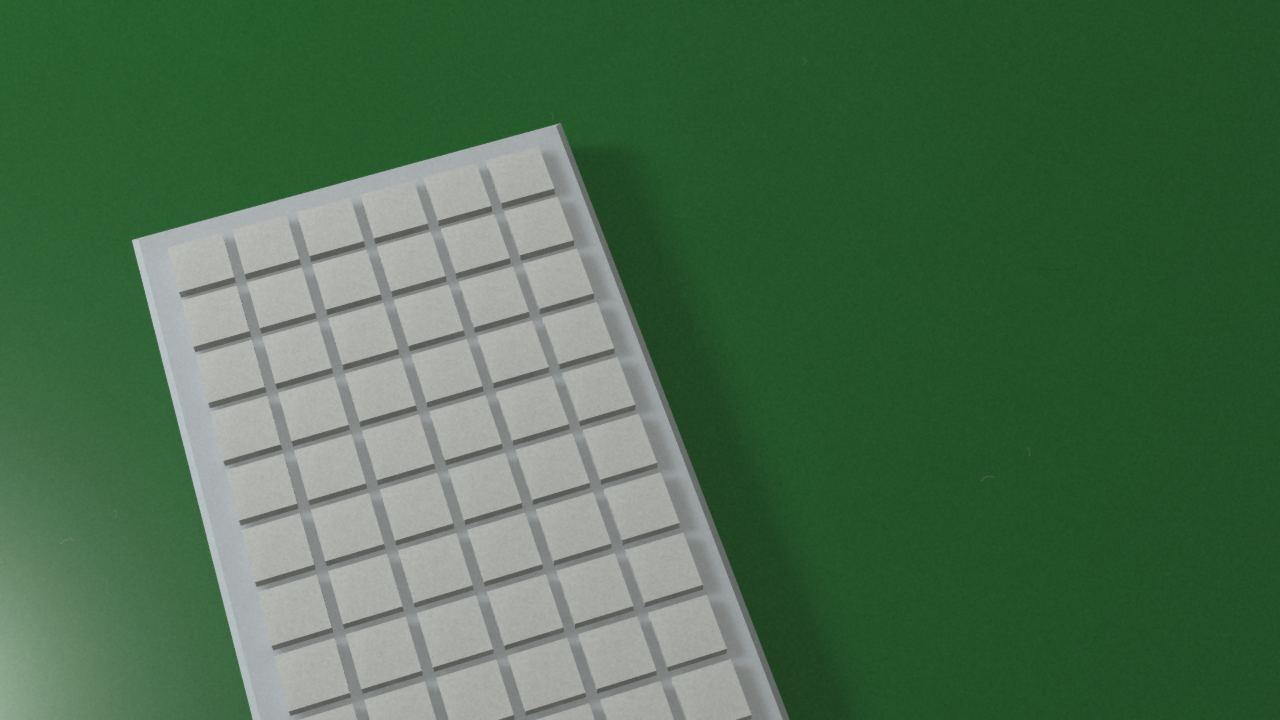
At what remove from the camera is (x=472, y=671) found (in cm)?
57.4

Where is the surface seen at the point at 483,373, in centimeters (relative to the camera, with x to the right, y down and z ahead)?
(-4.3, 0.4, 62.3)

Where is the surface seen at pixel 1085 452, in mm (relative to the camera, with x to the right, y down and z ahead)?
(124, 26, 622)

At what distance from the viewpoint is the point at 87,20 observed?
27.86 inches

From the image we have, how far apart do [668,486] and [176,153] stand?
193mm

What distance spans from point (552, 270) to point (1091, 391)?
0.156 meters

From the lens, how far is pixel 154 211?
0.670m

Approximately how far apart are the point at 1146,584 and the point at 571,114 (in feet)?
0.732

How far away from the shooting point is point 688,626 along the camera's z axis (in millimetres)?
579

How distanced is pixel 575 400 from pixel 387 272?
69 mm

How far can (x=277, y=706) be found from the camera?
1.882 feet

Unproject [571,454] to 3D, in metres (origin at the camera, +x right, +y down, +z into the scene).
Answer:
(-0.018, 0.025, 0.606)

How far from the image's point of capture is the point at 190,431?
2.018 feet

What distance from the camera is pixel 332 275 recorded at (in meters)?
0.637

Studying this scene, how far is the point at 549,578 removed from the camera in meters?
0.590

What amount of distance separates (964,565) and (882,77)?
0.545 feet

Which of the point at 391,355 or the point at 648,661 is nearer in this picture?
the point at 648,661

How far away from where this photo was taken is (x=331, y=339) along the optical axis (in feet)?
2.065

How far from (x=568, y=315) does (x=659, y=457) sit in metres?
0.051
